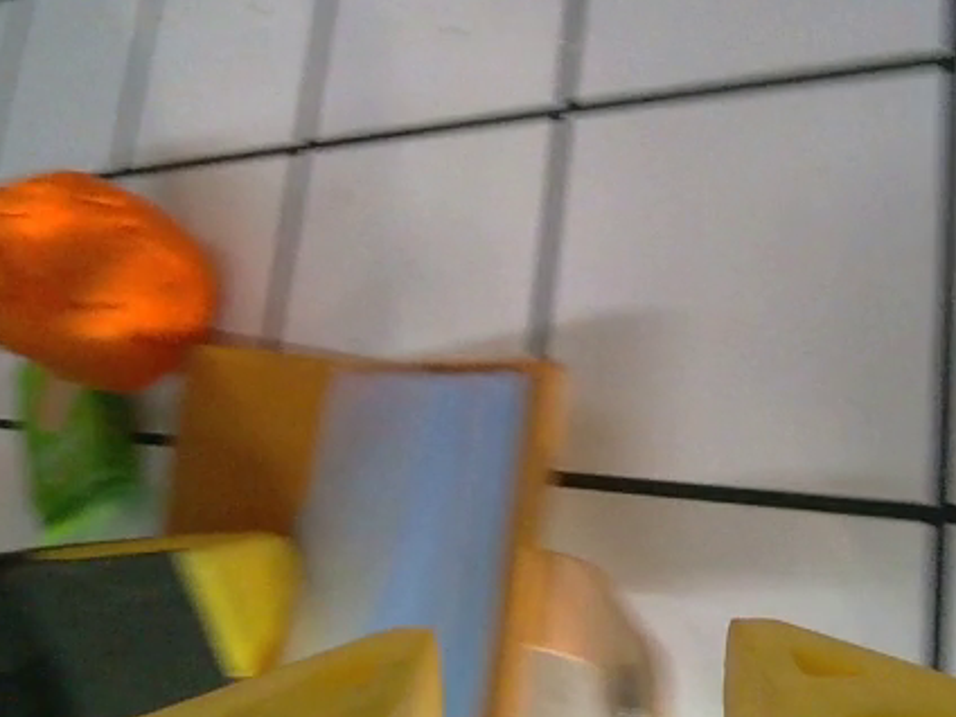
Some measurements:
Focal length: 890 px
> Where's the holder located at column 402, row 528 relative to the claw, left or right? Reply in plain English.
I'd say left.
> please estimate depth for the holder located at column 402, row 528
In m, please. Reply in plain English.
The holder located at column 402, row 528 sits about 0.217 meters away.
